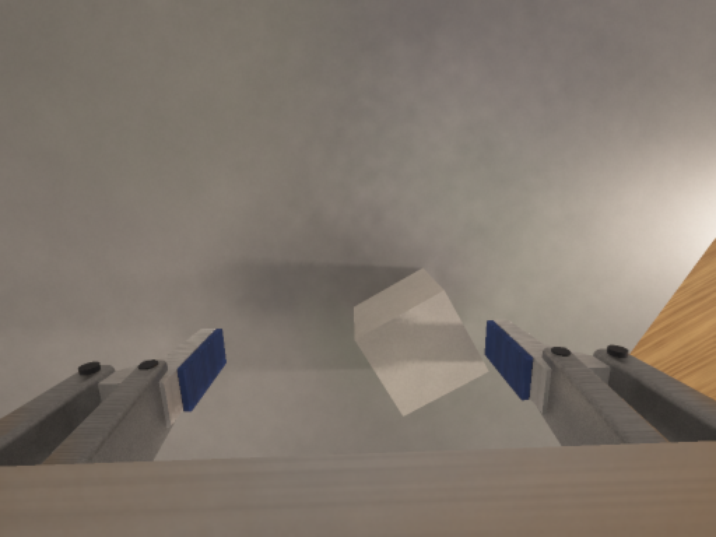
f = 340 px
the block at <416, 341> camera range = 11.5 centimetres
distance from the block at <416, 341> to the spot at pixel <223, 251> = 8.6 centimetres
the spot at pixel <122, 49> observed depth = 12.4 centimetres
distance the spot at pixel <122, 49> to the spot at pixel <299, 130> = 6.9 centimetres
